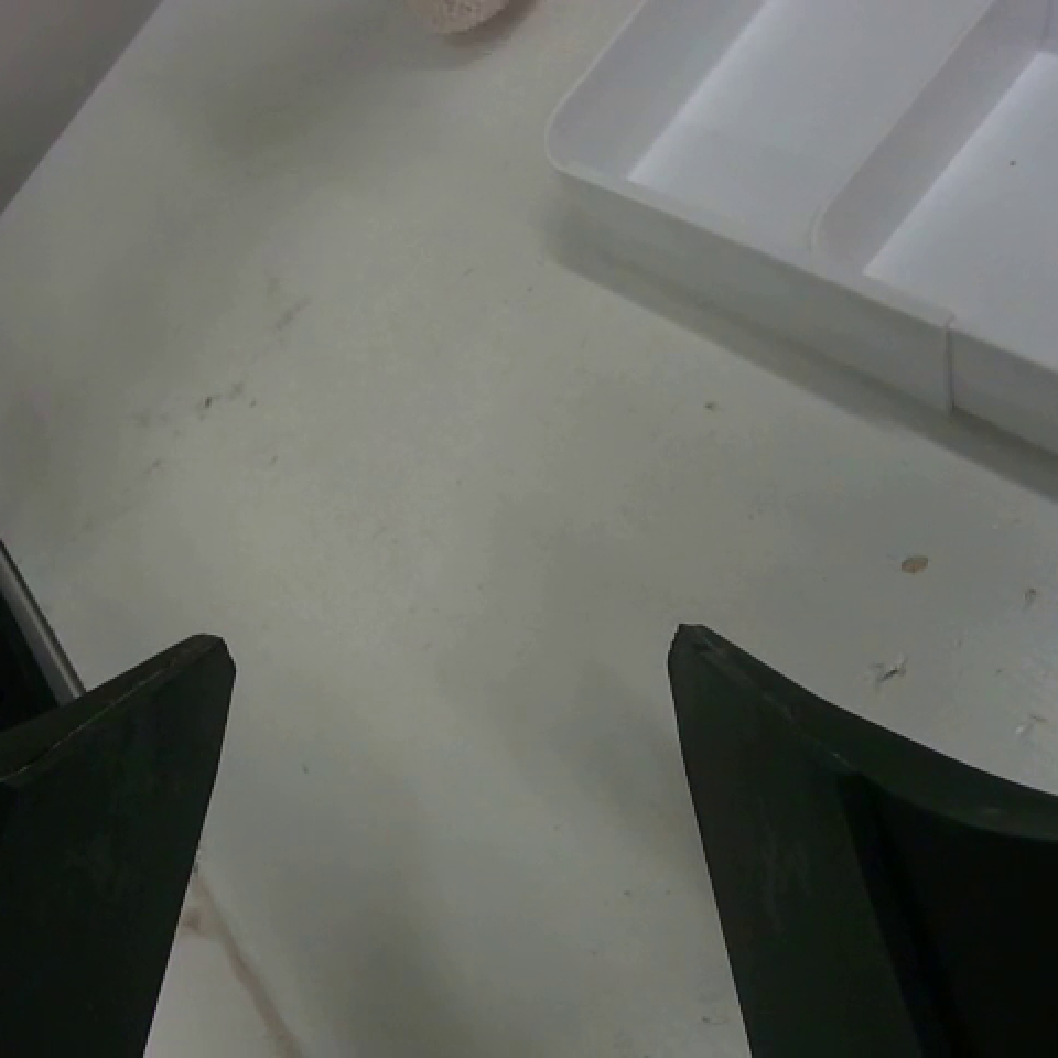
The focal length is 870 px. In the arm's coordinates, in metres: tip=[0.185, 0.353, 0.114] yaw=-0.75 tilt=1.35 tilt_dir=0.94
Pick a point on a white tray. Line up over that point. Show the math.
White tray: at (926, 188)
Going straight down, the gripper lands at: (634, 747)
Offset right in the image: about 0.099 m
Offset up in the image: about 0.136 m
Image right, in the arm's axes = (cos(yaw), sin(yaw)) = (cos(-0.75), sin(-0.75)) = (0.732, -0.682)
Image up, in the arm's axes = (-sin(yaw), cos(yaw)) = (0.682, 0.732)
Move = offset right * image right + offset up * image up = 0.099 * (0.732, -0.682) + 0.136 * (0.682, 0.732) = (0.165, 0.032) m
Goal = tip + move = (0.185, 0.353) + (0.165, 0.032) = (0.350, 0.385) m
Distance to move = sqrt(0.165^2 + 0.032^2) = 0.168 m
Lined up already (within 0.02 m)? 0.168 >= 0.02, so no
